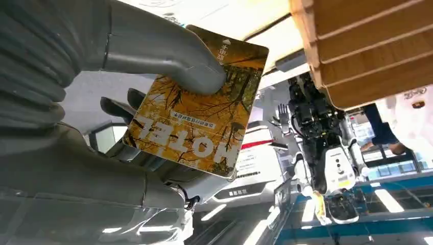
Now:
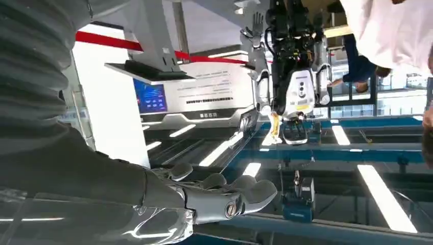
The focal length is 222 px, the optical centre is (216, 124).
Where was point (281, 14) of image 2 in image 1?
[302, 102]
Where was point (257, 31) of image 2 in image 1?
[284, 119]
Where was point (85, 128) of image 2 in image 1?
hidden
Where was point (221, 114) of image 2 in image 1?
[251, 190]
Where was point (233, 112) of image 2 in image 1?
[263, 186]
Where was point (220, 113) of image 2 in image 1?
[250, 188]
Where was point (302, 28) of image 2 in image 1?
[323, 111]
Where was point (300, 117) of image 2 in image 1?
[344, 193]
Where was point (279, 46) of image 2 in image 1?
[307, 129]
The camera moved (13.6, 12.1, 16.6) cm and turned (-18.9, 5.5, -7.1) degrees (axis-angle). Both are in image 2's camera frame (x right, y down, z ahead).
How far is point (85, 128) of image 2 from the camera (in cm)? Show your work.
Match in image 1: hidden, so can't triangulate
Estimated depth ~ 303.8 cm
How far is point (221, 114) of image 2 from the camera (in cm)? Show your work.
Match in image 1: (251, 190)
Lens distortion: small
With the camera's turn undone = (251, 190) rotated by (18.9, -5.5, 7.1) degrees = (225, 117)
Parallax in x = 225 - 221 = 4 px, too small to triangulate
Estimated depth ~ 791.1 cm
